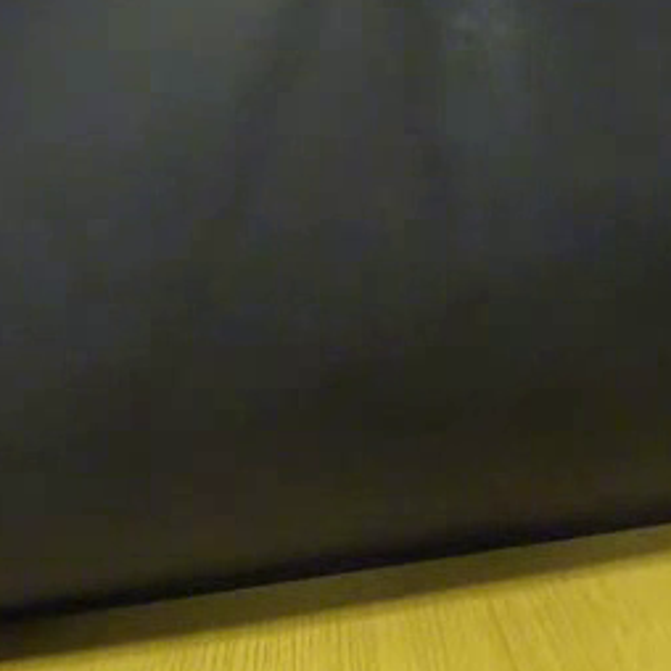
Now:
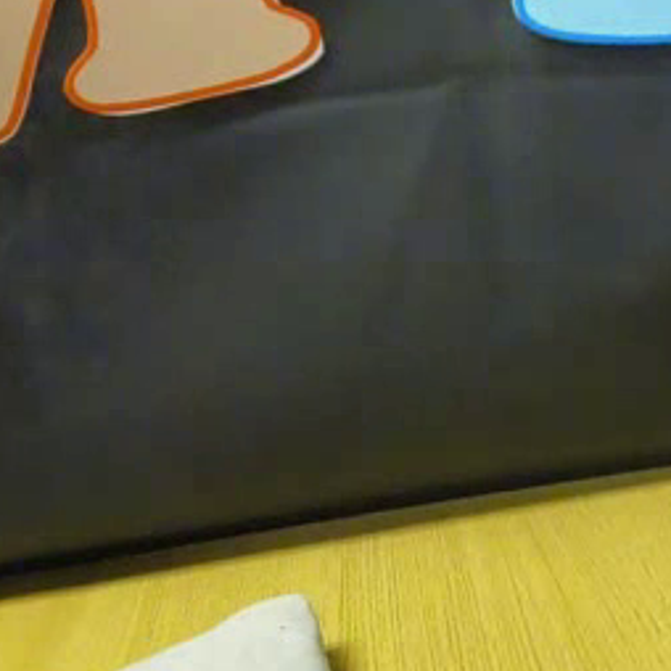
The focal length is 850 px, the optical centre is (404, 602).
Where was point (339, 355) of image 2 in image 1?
[137, 318]
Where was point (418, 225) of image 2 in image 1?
[294, 65]
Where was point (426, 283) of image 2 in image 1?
[308, 174]
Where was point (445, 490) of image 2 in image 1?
[353, 576]
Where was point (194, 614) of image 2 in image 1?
out of view
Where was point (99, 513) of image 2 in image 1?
out of view
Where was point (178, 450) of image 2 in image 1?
out of view
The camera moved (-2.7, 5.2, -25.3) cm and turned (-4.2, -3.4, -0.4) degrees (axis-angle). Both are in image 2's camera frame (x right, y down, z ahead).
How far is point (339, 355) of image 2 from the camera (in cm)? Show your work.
Same point in image 1: (137, 318)
Lens distortion: too large to triangulate
Depth ≈ 48.4 cm
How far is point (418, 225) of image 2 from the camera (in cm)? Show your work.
Same point in image 1: (294, 65)
Lens distortion: too large to triangulate
Depth ≈ 44.1 cm
